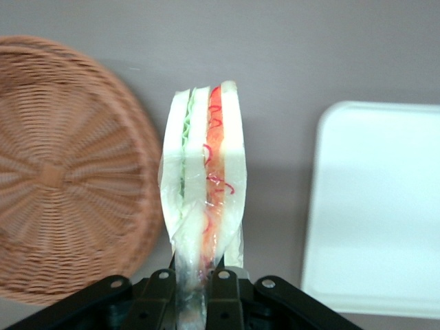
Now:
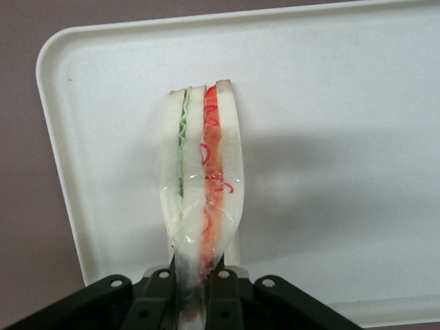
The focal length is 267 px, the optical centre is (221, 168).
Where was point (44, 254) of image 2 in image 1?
[275, 235]
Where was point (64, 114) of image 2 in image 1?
[322, 147]
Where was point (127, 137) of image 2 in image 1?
[356, 168]
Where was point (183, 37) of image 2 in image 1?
[408, 113]
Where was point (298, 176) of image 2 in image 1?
out of view
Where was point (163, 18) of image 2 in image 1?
[397, 100]
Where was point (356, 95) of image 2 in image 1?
out of view
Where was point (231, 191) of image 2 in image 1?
moved
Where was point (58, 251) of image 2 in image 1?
[285, 235]
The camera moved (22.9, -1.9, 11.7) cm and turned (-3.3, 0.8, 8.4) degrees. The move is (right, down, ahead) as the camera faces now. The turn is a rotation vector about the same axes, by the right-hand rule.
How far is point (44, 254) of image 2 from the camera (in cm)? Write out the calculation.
Match in image 1: (275, 235)
Lens distortion: small
Corrected for the turn = (275, 235) rotated by (3.3, -0.8, -8.4) degrees = (278, 211)
Shift in x = 278 - 44 = 234 px
Pixels from centre = 278 - 221 = 57 px
Depth = (focal length * move right - pixels from centre * move ahead) / shift = (267 * 22.9 - 57 * 11.7) / 234 = (6114.3 - 666.9) / 234 = 5447.4 / 234 = 23.3 cm
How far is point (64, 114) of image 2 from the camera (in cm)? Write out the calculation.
Match in image 1: (322, 147)
Lens distortion: small
Corrected for the turn = (322, 147) rotated by (3.3, -0.8, -8.4) degrees = (313, 117)
Shift in x = 313 - 64 = 249 px
Pixels from centre = 313 - 221 = 92 px
Depth = (focal length * move right - pixels from centre * move ahead) / shift = (267 * 22.9 - 92 * 11.7) / 249 = (6114.3 - 1076.4) / 249 = 5037.9 / 249 = 20.2 cm
